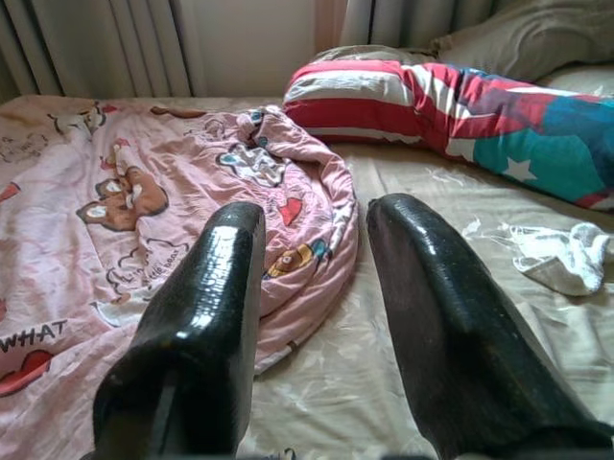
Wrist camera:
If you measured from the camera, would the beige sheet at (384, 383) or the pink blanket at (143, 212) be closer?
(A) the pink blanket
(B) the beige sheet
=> B
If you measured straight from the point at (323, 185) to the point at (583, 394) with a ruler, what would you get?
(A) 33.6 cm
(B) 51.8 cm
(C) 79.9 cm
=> B
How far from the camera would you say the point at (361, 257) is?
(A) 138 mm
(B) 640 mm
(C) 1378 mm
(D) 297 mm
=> B
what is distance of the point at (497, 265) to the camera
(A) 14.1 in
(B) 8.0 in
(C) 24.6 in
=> C
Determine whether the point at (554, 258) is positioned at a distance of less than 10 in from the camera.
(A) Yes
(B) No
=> B
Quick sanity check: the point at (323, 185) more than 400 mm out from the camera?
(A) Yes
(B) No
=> A
